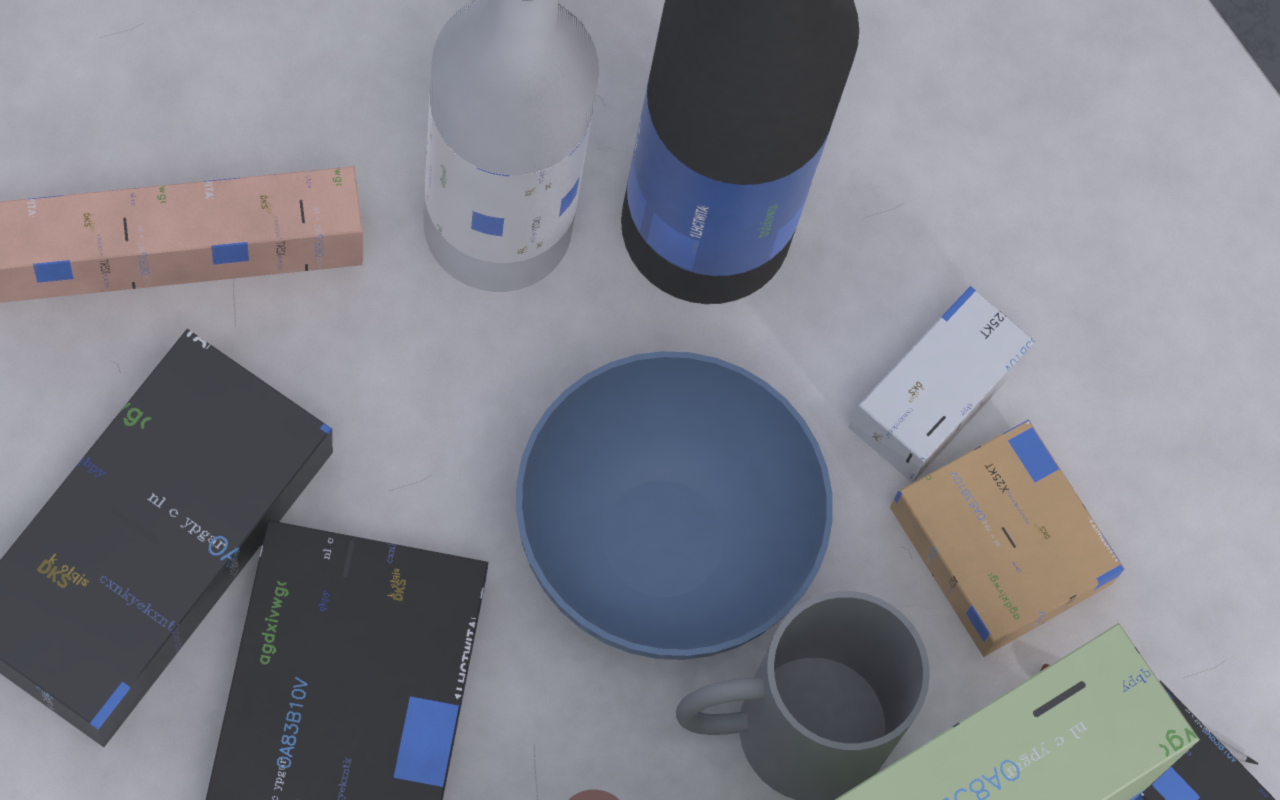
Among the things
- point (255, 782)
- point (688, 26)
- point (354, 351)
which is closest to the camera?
point (688, 26)

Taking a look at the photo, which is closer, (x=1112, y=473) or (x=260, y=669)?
(x=260, y=669)

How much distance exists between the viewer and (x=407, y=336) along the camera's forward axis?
1.608 metres

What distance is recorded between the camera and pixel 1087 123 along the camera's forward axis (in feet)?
5.505

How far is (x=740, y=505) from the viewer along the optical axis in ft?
5.202

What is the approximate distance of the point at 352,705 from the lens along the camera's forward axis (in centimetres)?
151.2

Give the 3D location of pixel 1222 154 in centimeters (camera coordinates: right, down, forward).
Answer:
(30.4, -12.8, 167.9)

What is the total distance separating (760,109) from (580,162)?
0.457 feet

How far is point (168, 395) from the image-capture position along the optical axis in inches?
60.86

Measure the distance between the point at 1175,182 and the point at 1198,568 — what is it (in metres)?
0.209

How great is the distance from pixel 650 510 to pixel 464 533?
92 millimetres

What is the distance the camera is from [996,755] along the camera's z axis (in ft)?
4.120

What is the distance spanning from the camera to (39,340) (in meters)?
1.591

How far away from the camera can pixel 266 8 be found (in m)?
1.660

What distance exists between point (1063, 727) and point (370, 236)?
51.7 cm

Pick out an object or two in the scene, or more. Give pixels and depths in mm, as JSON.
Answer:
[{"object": "mug", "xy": [829, 689], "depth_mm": 1562}]

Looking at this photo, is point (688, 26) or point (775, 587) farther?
point (775, 587)

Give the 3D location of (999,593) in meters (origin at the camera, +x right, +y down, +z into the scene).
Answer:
(0.174, 0.094, 1.559)
